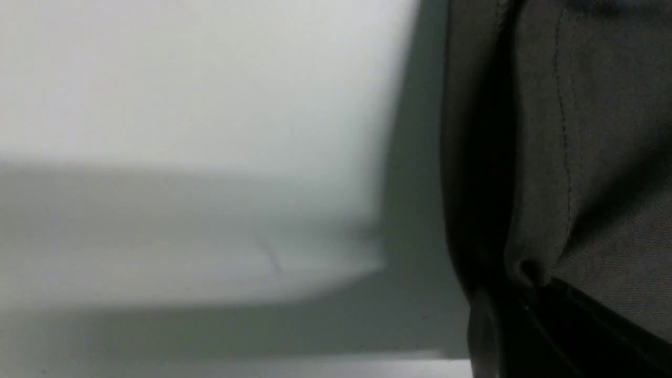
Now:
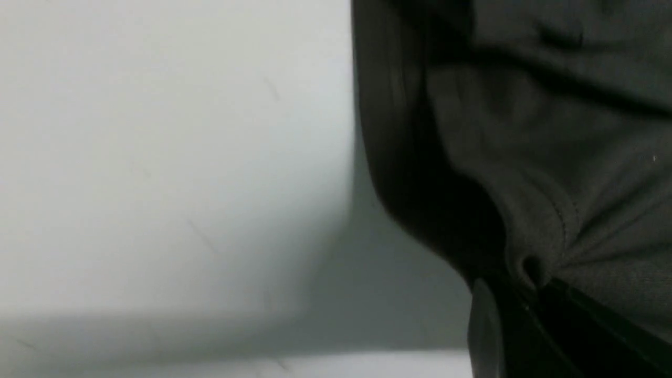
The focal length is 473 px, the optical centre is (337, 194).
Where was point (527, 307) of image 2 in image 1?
on the gripper
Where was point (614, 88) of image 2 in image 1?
out of view
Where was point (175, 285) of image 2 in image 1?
out of view
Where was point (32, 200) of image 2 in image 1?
out of view
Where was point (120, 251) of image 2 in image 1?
out of view
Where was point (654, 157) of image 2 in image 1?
out of view
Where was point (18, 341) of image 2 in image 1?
out of view
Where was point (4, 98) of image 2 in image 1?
out of view
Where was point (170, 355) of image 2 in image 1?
out of view
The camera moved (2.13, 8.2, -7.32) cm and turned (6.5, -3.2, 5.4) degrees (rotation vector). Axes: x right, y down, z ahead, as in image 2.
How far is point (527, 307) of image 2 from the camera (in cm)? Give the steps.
In image 1: it moves with the camera, so can't triangulate
Depth ≈ 9.9 cm
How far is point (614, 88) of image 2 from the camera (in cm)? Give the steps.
In image 1: out of view, so can't triangulate
Depth ≈ 23.5 cm
